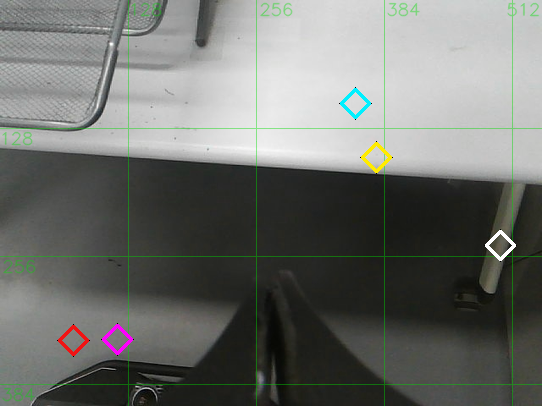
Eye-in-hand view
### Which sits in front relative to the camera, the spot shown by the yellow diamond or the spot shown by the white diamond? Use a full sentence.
Weighing the spot shown by the yellow diamond against the spot shown by the white diamond for camera distance, the nearer is the spot shown by the yellow diamond.

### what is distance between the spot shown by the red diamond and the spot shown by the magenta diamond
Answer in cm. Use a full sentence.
Between the spot shown by the red diamond and the spot shown by the magenta diamond, the distance is 10.9 cm.

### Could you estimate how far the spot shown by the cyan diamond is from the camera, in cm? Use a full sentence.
Measured from the camera, the spot shown by the cyan diamond is 38.1 cm away.

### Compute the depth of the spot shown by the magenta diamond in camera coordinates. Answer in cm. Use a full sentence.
The depth at the spot shown by the magenta diamond is 103.6 cm.

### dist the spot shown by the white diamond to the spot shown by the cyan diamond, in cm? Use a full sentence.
The actual distance between the spot shown by the white diamond and the spot shown by the cyan diamond is close to 69.2 cm.

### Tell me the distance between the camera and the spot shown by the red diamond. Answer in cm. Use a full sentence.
Seen from the camera, the spot shown by the red diamond lies at a depth of 103.9 cm.

